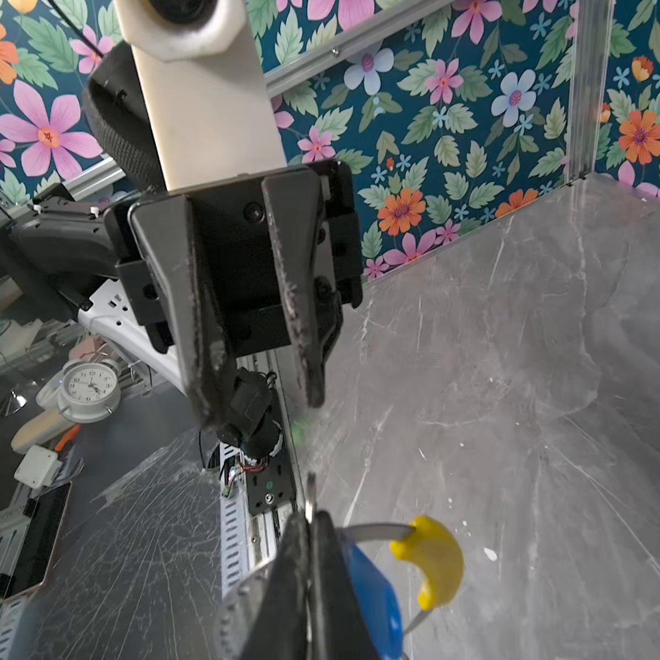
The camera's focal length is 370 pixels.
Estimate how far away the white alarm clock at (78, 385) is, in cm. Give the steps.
Real size ~ 12.0 cm
Endpoints: (78, 423), (79, 361)
Apparent size = sqrt((79 - 78)**2 + (423 - 361)**2) = 62 px
Distance from the camera = focal length * real size / apparent size = 370 * 12.0 / 62 = 71.6 cm
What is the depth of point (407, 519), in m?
0.45
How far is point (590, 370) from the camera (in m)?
0.48
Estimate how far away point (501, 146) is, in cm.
74.7
